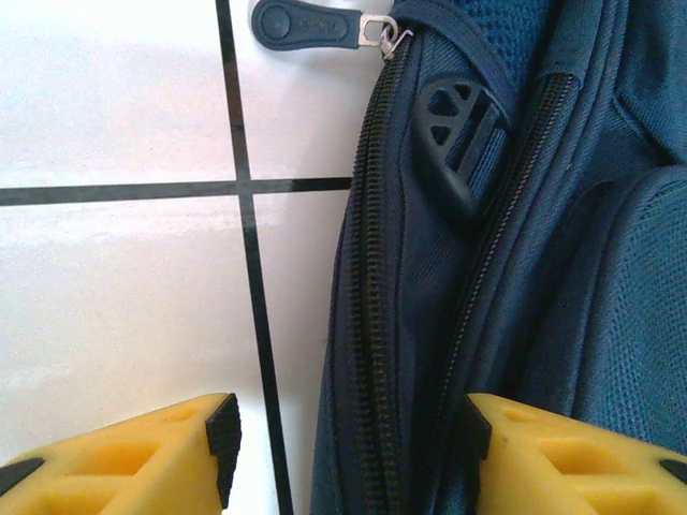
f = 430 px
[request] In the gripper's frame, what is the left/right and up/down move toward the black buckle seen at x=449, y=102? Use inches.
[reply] right: 1.1 and up: 2.3
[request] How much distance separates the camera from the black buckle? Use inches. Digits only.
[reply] 4.5
